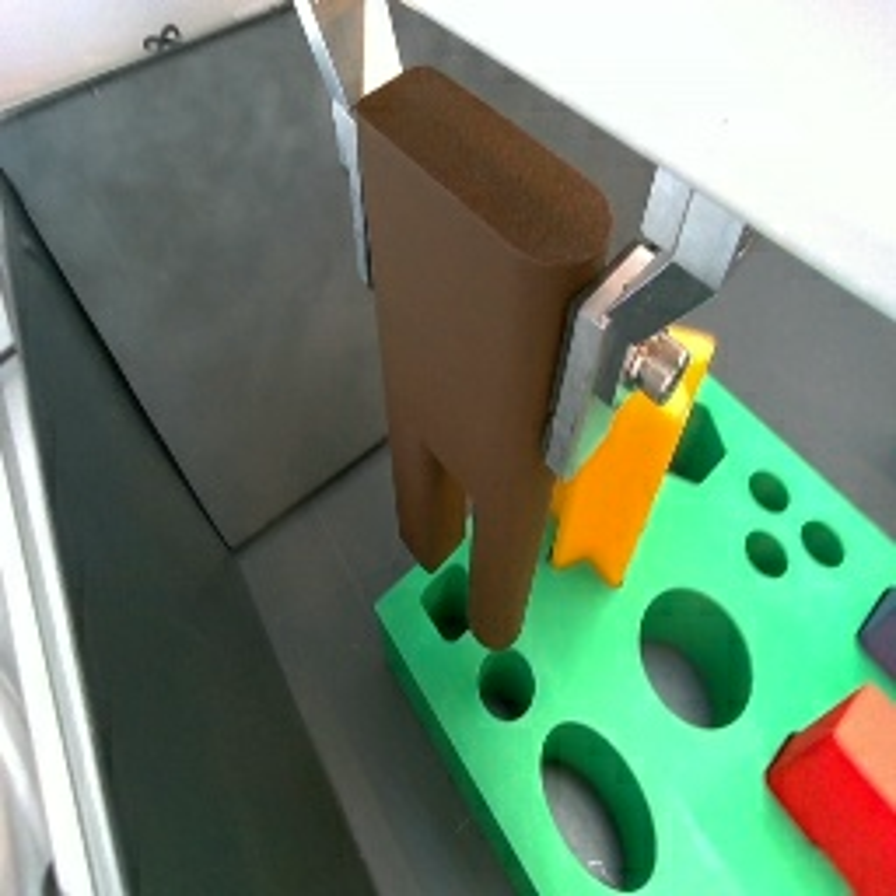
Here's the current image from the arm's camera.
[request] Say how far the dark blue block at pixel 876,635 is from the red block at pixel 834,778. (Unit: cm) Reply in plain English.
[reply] Straight-line distance, the dark blue block at pixel 876,635 to the red block at pixel 834,778: 8.2 centimeters.
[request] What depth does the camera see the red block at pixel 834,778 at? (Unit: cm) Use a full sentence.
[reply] The distance from the camera to the red block at pixel 834,778 is 20.0 centimeters.
